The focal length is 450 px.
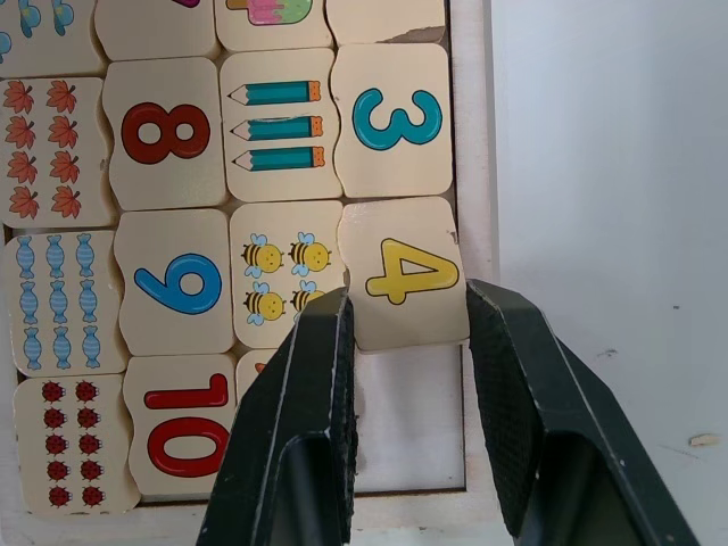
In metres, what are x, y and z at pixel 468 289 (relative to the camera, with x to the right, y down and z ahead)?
(0.023, 0.004, 0.100)

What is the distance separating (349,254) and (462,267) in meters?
0.03

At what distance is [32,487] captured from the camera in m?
0.12

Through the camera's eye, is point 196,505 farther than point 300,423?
Yes

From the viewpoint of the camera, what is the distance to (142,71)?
0.350ft

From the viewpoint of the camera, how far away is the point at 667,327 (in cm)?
11.6

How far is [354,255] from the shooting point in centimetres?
10.5

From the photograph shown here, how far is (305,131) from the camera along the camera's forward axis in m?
0.11

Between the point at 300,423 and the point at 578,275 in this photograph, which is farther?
the point at 578,275

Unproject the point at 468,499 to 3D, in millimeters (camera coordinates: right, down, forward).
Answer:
(27, 60, 117)

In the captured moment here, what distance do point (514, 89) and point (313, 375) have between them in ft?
0.29

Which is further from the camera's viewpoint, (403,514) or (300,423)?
(403,514)

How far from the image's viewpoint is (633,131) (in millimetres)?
113

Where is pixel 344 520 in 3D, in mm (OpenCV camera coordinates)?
(-3, 39, 70)

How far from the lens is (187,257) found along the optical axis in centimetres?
10.9

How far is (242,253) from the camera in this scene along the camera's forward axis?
0.11m

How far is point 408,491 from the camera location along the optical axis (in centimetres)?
11.7

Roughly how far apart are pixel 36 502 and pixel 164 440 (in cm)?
3.9

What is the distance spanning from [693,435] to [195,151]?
5.83 inches

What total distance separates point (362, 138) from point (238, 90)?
0.03 meters

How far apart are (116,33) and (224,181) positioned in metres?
0.04
